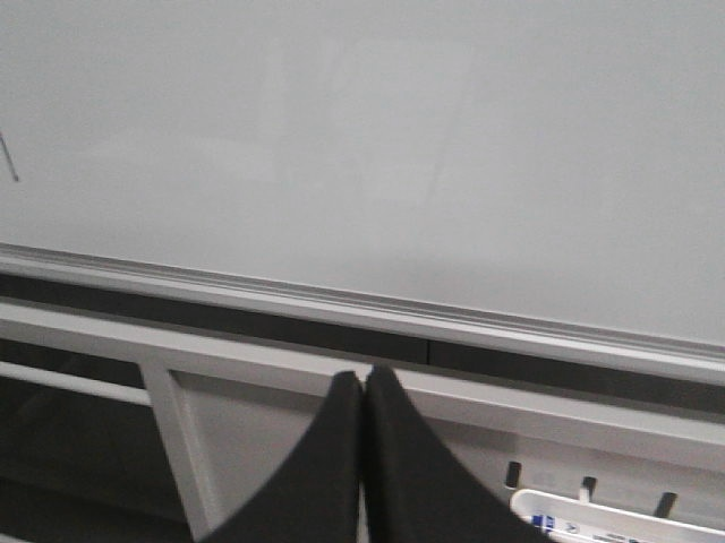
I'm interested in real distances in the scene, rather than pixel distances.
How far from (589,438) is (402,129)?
18.6 cm

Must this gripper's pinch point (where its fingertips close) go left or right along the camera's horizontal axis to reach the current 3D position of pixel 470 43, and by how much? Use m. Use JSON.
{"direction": "right", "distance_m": 0.037}

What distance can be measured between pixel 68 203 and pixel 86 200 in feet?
0.039

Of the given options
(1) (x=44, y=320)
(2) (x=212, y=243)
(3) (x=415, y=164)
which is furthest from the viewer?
(1) (x=44, y=320)

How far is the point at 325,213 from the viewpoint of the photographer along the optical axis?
260 mm

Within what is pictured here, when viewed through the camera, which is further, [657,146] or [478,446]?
[478,446]

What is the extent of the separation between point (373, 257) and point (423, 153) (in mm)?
60

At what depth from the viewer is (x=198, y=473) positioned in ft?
1.312

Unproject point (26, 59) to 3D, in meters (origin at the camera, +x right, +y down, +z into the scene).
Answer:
(-0.154, -0.091, 0.252)

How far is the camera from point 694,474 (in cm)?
28.1

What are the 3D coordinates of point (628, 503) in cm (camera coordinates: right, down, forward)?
(14.1, 13.2, 30.3)

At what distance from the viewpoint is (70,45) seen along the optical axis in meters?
0.243

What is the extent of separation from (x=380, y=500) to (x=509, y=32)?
17.4cm

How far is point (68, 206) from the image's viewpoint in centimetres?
29.5

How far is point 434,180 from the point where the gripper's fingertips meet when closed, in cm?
14.0

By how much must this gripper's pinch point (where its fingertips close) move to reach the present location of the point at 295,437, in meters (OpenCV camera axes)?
(-0.046, 0.081, 0.235)

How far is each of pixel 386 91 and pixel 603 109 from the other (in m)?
0.081

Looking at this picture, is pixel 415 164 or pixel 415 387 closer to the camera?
pixel 415 164

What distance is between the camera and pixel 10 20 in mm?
244

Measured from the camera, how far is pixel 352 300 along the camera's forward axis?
0.283m

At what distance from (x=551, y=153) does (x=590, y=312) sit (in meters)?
0.082

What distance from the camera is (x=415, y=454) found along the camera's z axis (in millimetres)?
80

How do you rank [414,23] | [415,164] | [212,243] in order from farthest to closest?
[212,243] > [415,164] > [414,23]

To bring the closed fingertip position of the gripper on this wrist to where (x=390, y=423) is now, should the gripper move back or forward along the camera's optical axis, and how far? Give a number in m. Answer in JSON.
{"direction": "back", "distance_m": 0.028}

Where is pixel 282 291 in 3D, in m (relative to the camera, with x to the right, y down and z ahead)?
(-0.044, 0.017, 0.291)

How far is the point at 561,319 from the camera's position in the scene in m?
0.265

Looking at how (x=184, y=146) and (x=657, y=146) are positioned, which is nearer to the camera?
(x=657, y=146)
